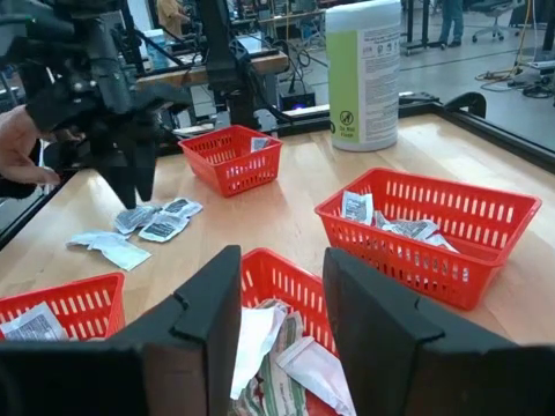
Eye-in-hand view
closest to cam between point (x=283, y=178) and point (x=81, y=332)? point (x=81, y=332)
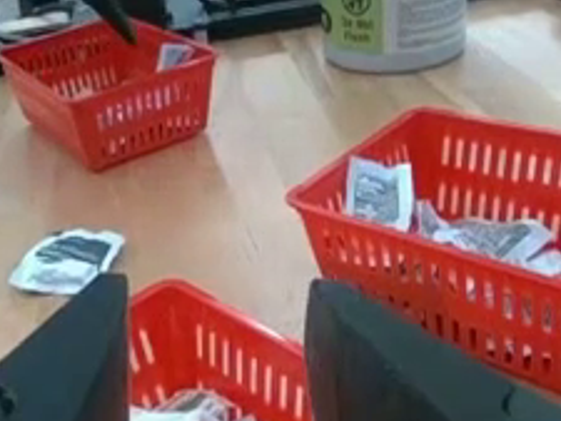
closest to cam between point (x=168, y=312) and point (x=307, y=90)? point (x=168, y=312)
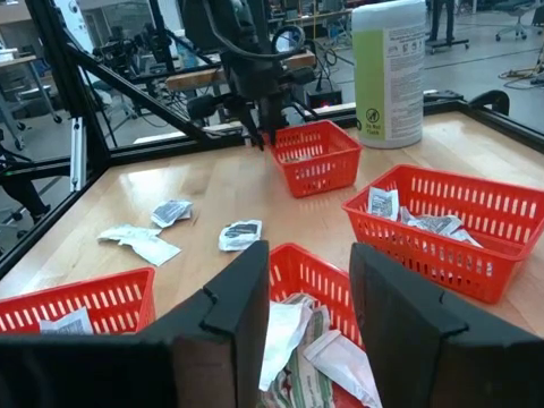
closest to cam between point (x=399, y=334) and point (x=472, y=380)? point (x=472, y=380)
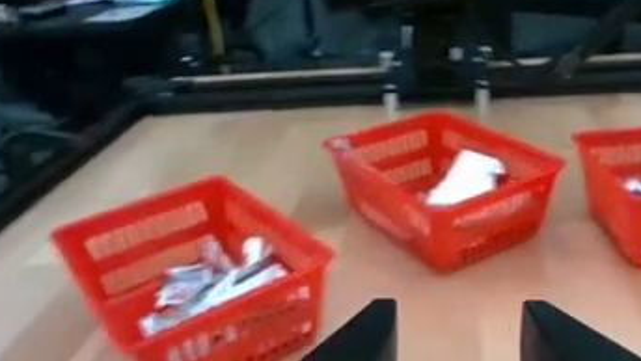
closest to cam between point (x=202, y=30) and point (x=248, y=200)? point (x=248, y=200)
